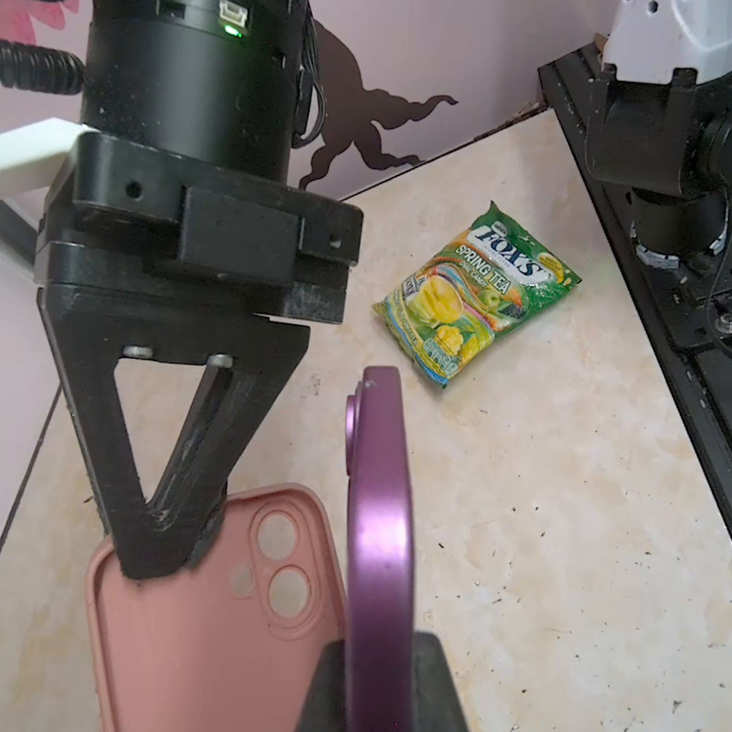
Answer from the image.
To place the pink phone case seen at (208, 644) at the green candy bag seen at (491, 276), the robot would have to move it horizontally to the right in the image.
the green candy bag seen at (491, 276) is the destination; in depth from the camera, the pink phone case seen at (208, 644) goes farther
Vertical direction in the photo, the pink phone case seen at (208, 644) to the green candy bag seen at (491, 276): up.
